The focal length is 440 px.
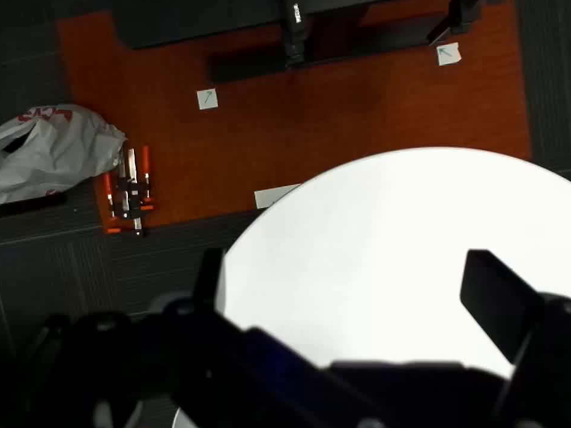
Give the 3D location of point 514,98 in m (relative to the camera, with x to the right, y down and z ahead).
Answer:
(0.605, -0.308, 1.210)

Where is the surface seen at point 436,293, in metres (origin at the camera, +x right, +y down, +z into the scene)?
(0.179, 0.095, 0.534)

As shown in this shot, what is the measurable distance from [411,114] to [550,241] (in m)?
0.747

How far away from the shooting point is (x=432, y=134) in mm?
1220

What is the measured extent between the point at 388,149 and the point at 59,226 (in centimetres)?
94.8

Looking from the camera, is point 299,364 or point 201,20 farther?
point 201,20

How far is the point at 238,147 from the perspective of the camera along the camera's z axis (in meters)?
1.217

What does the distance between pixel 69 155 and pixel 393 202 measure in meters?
0.805

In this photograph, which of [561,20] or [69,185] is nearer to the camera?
[69,185]

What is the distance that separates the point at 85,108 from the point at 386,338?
3.367 feet

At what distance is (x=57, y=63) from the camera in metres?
1.172

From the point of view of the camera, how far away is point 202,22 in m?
0.673

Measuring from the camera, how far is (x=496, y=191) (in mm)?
521

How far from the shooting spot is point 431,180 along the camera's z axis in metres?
0.516

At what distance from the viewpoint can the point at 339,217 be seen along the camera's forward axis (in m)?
0.517

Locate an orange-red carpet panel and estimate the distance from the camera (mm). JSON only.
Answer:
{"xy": [322, 123], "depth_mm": 1213}

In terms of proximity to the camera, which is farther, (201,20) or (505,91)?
(505,91)

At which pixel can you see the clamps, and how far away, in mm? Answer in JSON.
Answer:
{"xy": [135, 192], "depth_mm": 1199}

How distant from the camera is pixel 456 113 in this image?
121.3 centimetres
